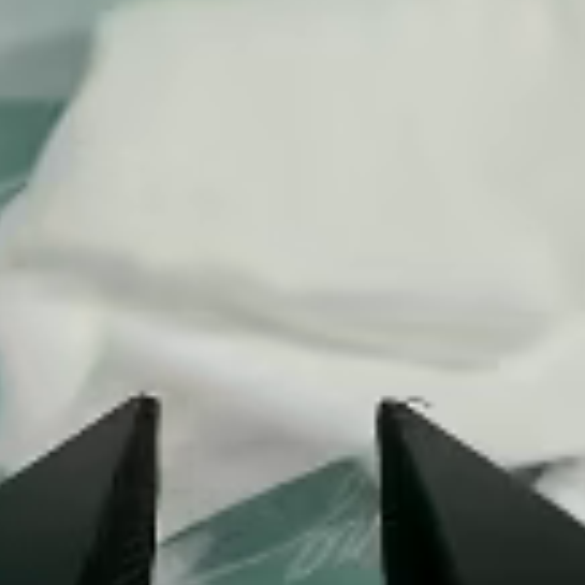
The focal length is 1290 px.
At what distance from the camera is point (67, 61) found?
0.244 metres

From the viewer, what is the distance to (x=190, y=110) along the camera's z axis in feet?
0.901

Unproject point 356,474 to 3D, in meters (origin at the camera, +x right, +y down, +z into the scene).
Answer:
(0.018, 0.052, 0.371)

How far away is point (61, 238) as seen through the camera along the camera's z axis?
258 mm

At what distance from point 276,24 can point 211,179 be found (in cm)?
3.7

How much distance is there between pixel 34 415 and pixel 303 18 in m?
0.106

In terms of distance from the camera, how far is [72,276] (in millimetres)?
265

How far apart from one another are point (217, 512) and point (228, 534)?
0.011 m

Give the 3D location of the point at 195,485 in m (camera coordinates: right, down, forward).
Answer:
(-0.024, 0.047, 0.318)

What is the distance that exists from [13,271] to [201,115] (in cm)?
5.5

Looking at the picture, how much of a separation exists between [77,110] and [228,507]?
0.410ft

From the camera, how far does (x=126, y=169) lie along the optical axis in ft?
0.870

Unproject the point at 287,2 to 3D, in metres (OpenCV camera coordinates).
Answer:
(-0.001, -0.064, 0.283)

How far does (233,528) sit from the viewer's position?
0.338m

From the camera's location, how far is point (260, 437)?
321 millimetres

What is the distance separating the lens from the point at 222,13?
0.268 metres

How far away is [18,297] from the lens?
256 mm
